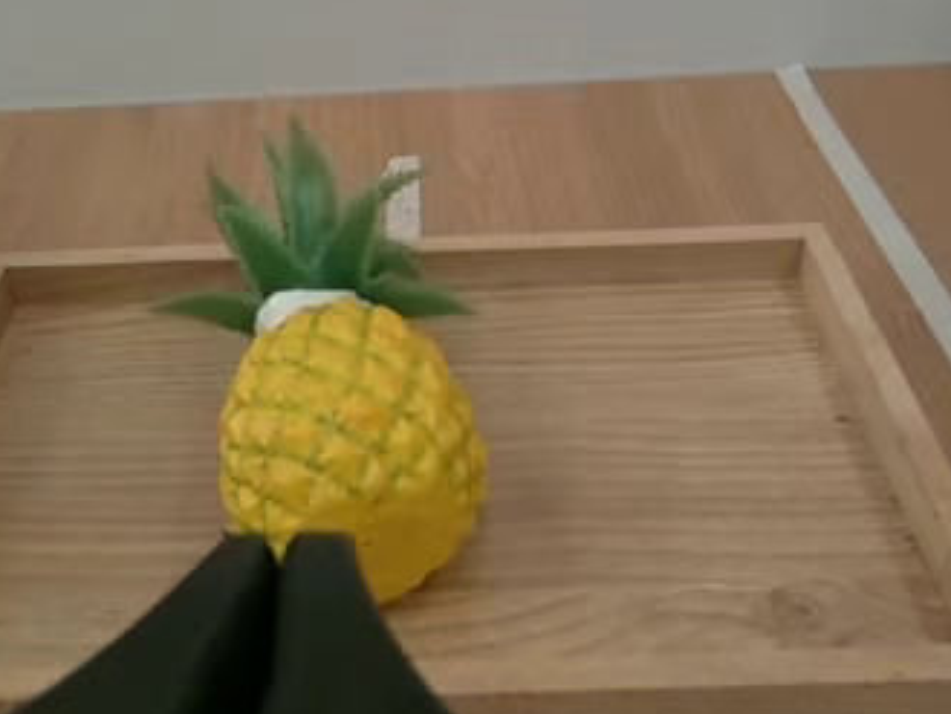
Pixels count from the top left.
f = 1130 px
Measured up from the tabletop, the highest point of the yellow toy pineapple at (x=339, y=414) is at 68 mm.
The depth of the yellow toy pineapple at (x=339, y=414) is 224 mm.
